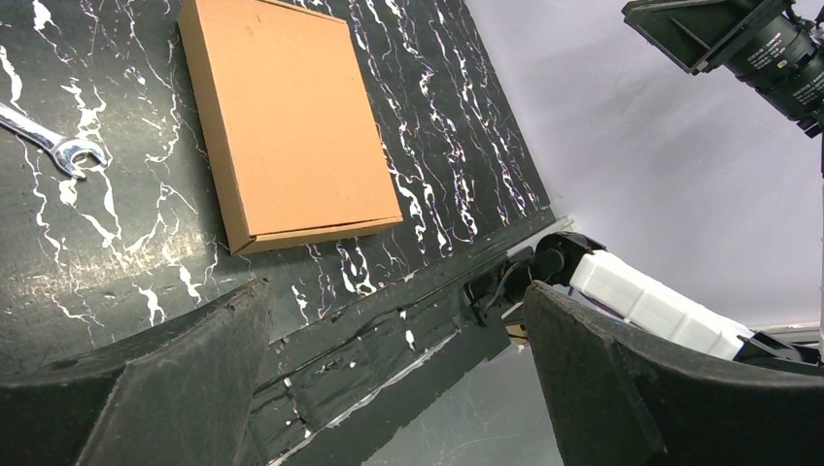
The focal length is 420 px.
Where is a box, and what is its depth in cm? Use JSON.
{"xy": [304, 186], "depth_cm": 41.3}
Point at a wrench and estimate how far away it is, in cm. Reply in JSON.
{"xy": [64, 148], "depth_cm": 34.3}
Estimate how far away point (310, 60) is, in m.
0.46
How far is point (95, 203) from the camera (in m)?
0.35
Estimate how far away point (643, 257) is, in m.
0.80
